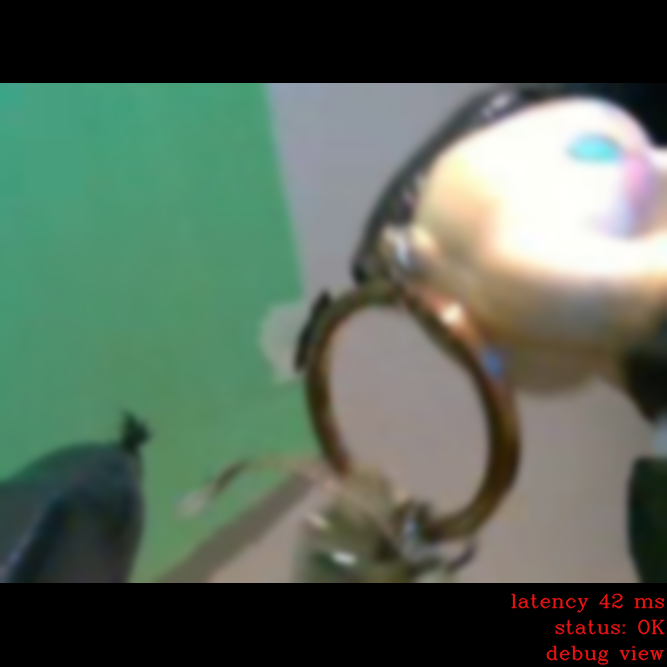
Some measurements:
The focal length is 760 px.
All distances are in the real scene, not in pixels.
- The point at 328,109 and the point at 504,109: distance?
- 37.2 cm
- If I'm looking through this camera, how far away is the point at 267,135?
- 41.8 cm
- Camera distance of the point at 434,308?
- 8.6 cm
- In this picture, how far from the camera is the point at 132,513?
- 9.2 cm
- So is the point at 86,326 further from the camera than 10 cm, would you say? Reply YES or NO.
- YES
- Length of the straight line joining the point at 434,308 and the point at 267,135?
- 35.1 cm
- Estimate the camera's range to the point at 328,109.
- 46.5 cm
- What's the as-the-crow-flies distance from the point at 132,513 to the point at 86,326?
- 26.6 cm
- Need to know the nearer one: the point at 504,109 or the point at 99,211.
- The point at 504,109
